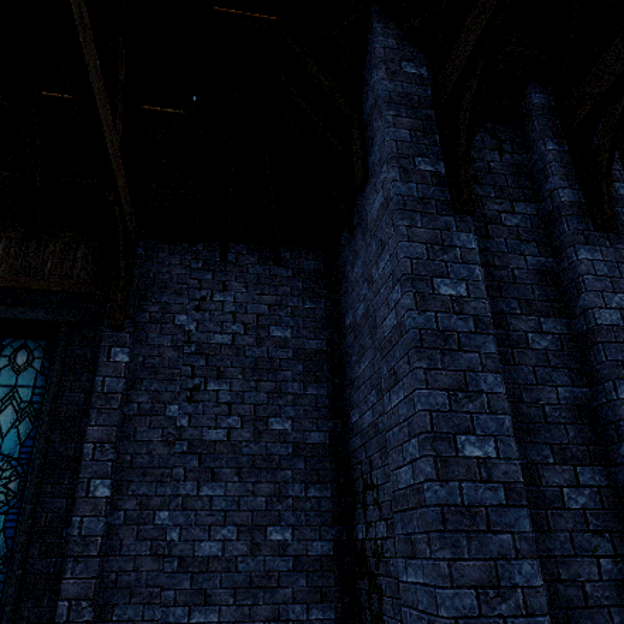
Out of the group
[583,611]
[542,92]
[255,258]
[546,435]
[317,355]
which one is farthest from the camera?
[255,258]

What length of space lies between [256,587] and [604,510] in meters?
4.13

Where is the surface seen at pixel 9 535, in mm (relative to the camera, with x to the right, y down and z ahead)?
(-4102, 3023, 5615)

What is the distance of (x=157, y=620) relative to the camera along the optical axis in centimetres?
515

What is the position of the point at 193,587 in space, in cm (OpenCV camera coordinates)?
(-154, 357, 540)

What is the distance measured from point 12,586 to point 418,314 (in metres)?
5.82

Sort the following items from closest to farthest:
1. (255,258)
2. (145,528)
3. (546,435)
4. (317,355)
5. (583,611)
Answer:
(583,611)
(546,435)
(145,528)
(317,355)
(255,258)

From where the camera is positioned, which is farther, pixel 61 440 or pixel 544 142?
pixel 61 440

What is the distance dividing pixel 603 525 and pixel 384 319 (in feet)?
8.65

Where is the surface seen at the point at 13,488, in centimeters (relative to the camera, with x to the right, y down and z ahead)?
(-419, 248, 590)

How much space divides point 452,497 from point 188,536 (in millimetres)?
3907

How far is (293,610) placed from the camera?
551 cm

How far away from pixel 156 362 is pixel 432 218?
14.6 ft

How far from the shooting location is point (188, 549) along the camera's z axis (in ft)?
18.4

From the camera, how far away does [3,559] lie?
547 cm

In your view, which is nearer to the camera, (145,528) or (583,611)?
(583,611)

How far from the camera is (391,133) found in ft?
16.9

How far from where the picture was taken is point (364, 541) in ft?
17.9

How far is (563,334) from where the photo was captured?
4.72m

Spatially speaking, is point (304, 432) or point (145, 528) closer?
point (145, 528)

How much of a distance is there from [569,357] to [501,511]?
6.36 feet

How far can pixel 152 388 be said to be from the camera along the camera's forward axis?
6551 mm

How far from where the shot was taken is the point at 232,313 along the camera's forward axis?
292 inches
